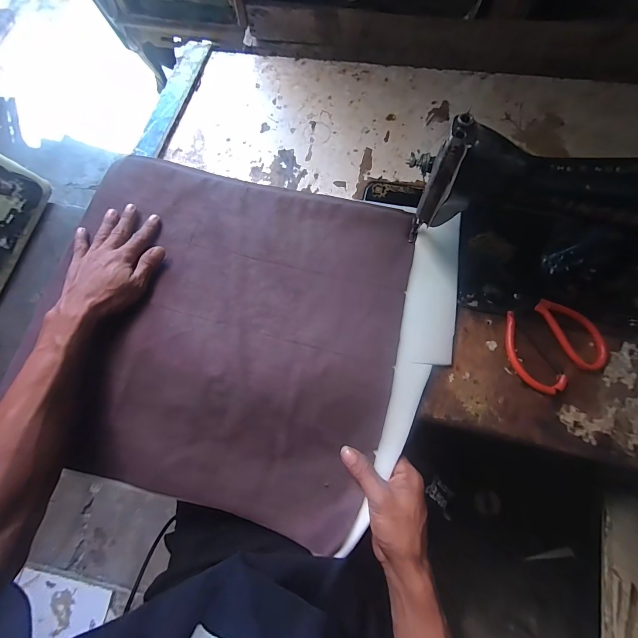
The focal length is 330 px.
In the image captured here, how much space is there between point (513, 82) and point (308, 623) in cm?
75.9

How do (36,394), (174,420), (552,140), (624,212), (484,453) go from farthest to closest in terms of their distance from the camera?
(484,453)
(552,140)
(174,420)
(36,394)
(624,212)

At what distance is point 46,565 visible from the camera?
104.1 cm

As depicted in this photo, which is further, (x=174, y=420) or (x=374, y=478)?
(x=174, y=420)

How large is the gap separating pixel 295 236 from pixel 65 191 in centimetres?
170.3

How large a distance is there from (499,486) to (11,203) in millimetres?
1965

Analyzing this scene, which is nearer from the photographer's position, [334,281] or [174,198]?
[334,281]

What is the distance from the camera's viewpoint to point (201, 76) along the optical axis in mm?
584

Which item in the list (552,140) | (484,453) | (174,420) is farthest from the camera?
(484,453)

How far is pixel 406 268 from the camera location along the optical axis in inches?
17.74

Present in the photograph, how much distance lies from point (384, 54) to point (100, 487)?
4.666 feet

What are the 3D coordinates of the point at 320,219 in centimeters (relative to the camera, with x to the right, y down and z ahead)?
(0.3, -14.8, 47.6)

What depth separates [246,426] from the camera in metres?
0.426

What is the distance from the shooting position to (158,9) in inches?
50.30

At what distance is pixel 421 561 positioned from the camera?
357 millimetres

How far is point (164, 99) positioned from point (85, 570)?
1.299 metres

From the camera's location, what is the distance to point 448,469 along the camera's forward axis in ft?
3.527

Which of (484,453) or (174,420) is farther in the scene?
(484,453)

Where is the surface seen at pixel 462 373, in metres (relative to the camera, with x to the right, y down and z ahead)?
(0.178, 0.065, 0.422)

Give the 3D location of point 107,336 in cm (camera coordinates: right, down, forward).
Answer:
(-26.9, 2.1, 42.1)

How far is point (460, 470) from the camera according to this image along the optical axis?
106.8cm

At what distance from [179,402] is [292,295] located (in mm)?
199

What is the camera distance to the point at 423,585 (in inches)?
13.74
